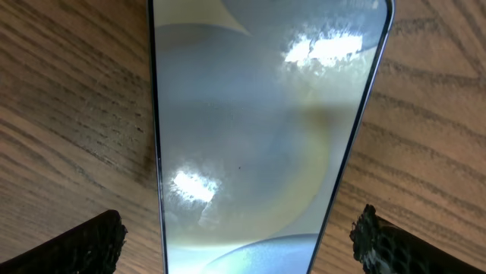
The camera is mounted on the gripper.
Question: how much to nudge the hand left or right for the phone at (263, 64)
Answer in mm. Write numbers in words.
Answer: eight millimetres right

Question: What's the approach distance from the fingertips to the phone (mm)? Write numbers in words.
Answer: twenty millimetres

